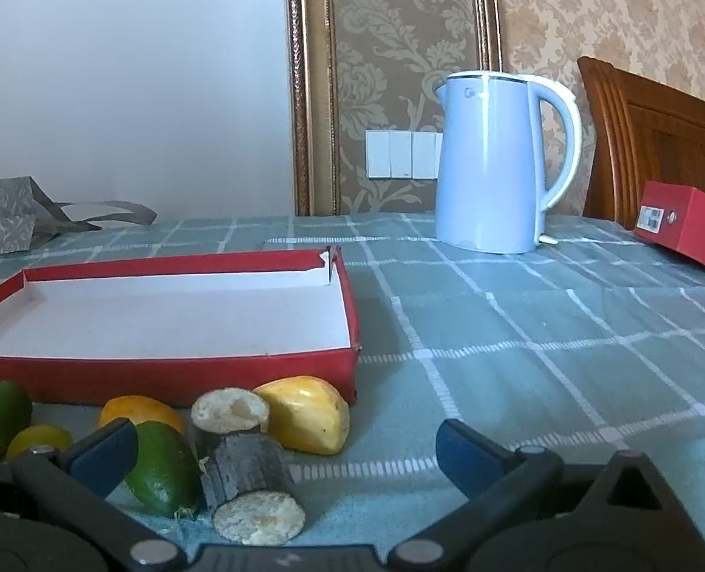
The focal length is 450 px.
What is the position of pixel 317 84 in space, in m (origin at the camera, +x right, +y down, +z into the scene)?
(-0.053, -0.358, 0.745)

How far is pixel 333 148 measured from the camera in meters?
0.78

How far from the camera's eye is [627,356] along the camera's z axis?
29.9cm

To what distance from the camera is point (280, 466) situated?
155mm

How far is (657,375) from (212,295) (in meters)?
0.37

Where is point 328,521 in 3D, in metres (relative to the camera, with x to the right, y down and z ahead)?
(-0.007, 0.094, 0.164)

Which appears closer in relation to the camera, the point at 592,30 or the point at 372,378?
the point at 372,378

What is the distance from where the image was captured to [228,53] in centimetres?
78.6

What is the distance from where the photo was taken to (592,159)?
0.91 metres

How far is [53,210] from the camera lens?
2.037 feet

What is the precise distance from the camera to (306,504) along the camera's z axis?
172mm

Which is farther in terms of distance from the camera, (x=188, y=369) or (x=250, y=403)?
(x=188, y=369)

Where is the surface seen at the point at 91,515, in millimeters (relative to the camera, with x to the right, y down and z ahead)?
(-41, 37, 57)

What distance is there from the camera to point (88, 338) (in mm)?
300

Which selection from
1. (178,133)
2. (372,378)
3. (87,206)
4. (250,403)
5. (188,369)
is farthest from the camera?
(178,133)

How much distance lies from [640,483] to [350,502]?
0.13 m

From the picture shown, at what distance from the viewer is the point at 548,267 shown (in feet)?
1.65

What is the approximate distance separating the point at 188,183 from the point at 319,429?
2.537 ft

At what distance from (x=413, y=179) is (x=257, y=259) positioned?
50.6 centimetres

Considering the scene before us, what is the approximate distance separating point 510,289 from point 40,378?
40.1cm

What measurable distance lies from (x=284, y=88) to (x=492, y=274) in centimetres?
58.8

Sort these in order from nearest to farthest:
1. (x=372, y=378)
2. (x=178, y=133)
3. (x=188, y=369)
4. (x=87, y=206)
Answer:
1. (x=188, y=369)
2. (x=372, y=378)
3. (x=87, y=206)
4. (x=178, y=133)
